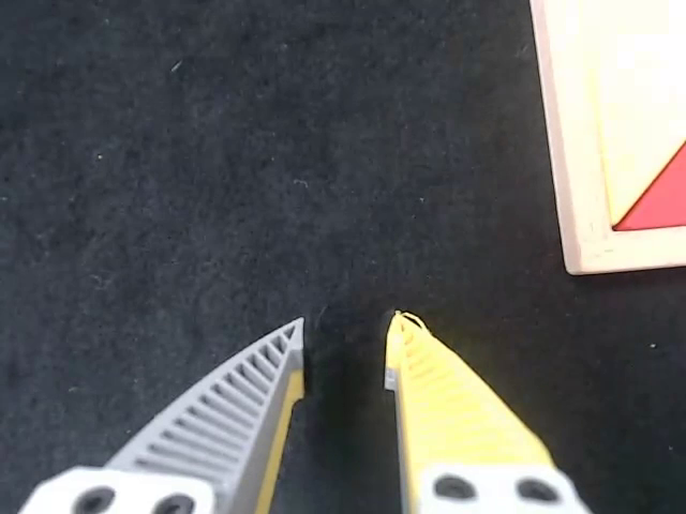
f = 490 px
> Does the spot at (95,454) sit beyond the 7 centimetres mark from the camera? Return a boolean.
true
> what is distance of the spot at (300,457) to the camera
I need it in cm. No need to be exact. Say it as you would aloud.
thirteen centimetres
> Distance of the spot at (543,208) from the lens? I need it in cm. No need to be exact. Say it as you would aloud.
thirteen centimetres
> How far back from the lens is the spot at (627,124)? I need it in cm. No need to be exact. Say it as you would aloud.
fourteen centimetres
